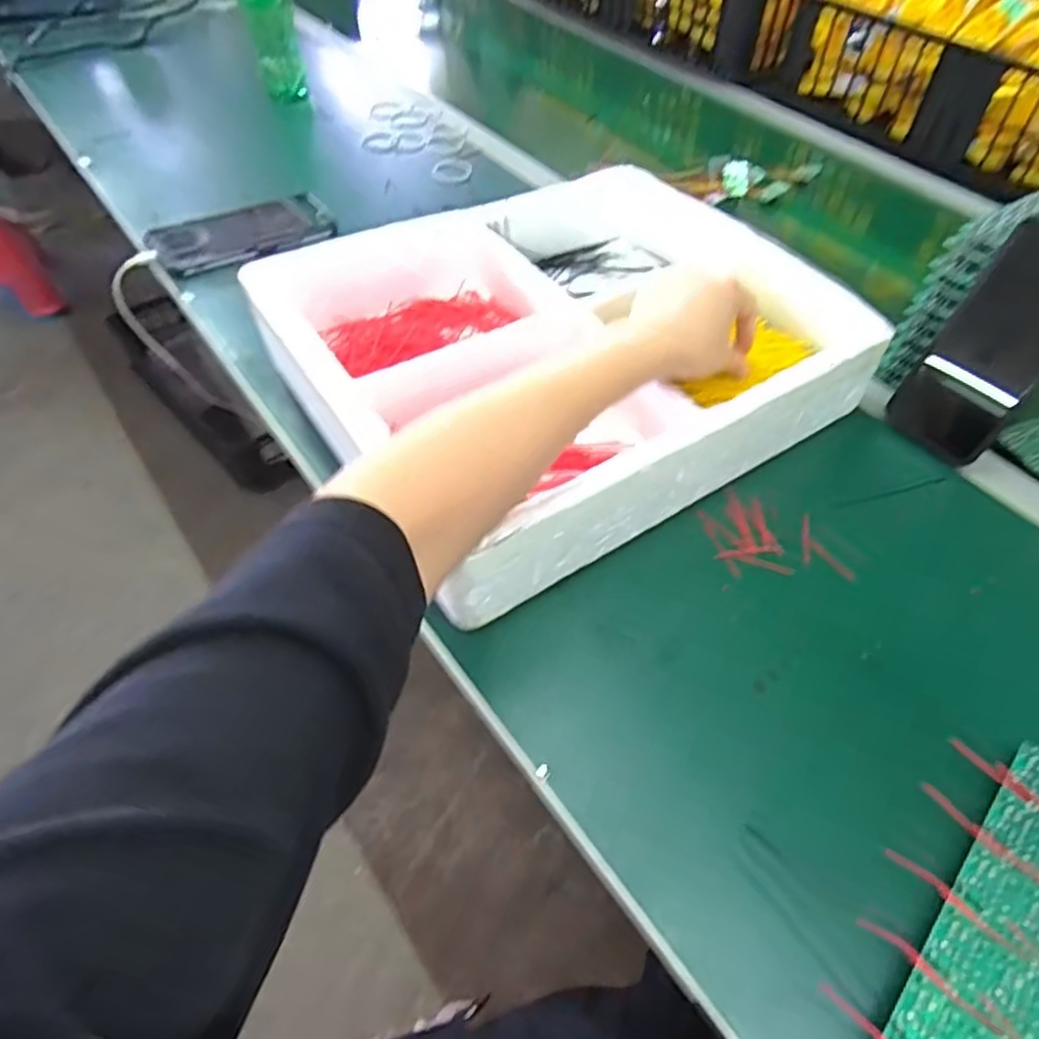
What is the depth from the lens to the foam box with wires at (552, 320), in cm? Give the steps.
Edges: (437, 595), (890, 331)
Physical size parallel to the image plane ≈ 40.7 cm
Apparent size = √((890 - 437)² + (595 - 331)²) = 524 px
Focal length ≈ 650 px
Distance from the camera = focal length · physical size / apparent size = 650 · 40.7 / 524 = 50.5 cm
